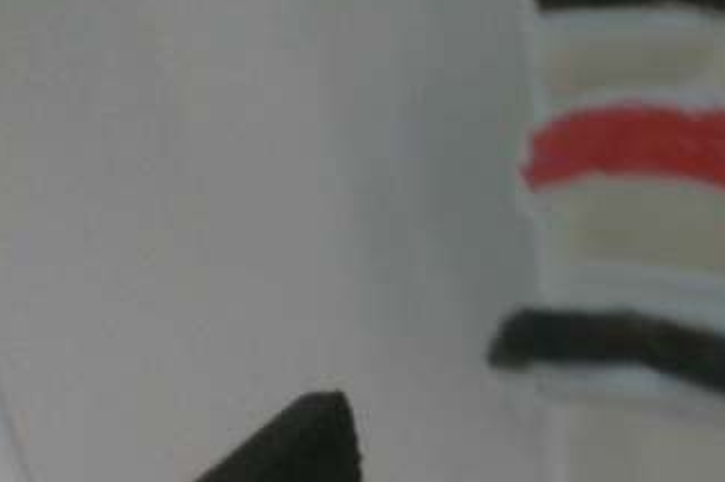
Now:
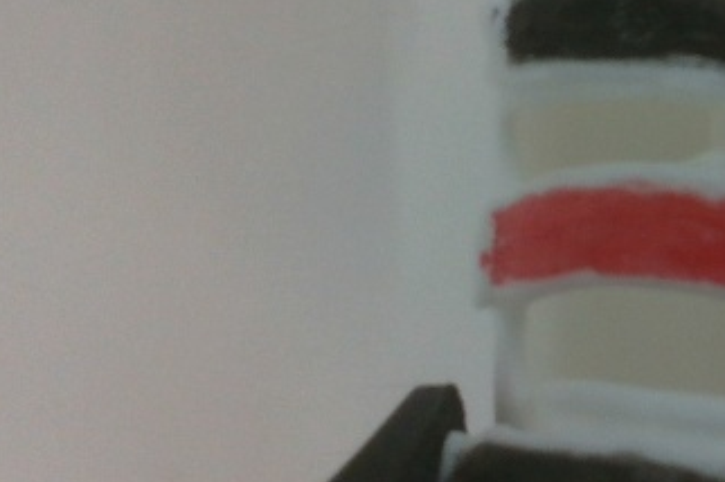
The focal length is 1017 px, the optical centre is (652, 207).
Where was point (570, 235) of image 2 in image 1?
moved
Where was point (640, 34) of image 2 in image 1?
moved
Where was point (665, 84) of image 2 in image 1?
moved
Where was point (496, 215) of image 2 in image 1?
moved
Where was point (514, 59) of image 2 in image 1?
moved
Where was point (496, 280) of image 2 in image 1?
moved
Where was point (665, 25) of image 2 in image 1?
moved
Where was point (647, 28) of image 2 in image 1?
moved
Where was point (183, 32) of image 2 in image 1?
out of view
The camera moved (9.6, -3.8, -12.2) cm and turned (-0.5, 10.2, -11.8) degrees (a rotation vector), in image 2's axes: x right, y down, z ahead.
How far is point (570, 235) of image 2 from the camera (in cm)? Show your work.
Same point in image 1: it moved, so can't triangulate
Depth by eye ≈ 10.3 cm
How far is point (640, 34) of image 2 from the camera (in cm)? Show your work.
Same point in image 1: it moved, so can't triangulate
Depth by eye ≈ 10.5 cm
